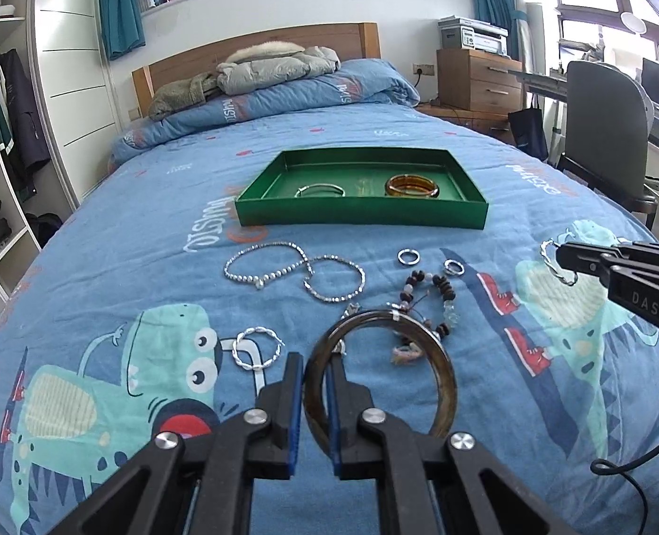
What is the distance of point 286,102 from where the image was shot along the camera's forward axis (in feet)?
3.847

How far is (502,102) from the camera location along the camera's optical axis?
1450mm

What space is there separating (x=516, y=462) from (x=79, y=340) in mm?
418

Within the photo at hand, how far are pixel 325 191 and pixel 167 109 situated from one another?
119.2 centimetres

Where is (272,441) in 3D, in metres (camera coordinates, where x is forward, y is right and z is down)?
(0.066, -0.015, 0.046)

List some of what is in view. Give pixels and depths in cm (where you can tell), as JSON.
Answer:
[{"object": "dark brown bangle", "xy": [383, 372]}, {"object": "silver bead necklace", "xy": [265, 266]}, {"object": "silver chain bracelet", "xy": [336, 280]}, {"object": "brown bead bracelet", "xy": [432, 296]}, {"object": "blue dinosaur-print bedspread", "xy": [484, 164], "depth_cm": 49.2}, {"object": "silver bangle", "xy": [320, 190]}]

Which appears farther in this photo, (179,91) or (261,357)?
(179,91)

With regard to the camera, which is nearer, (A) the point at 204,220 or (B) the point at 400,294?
(B) the point at 400,294

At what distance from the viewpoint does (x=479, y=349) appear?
7.56 inches

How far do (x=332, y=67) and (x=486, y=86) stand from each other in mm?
1009

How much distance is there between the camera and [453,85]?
5.038 feet

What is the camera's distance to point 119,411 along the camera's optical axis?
171 millimetres

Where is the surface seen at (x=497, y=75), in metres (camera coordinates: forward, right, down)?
(1.327, 1.098, -1.251)

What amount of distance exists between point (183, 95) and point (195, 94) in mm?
59

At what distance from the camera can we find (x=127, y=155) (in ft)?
3.522

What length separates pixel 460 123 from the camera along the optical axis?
1.510m

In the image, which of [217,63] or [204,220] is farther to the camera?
[217,63]

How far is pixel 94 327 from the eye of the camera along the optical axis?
0.241 meters
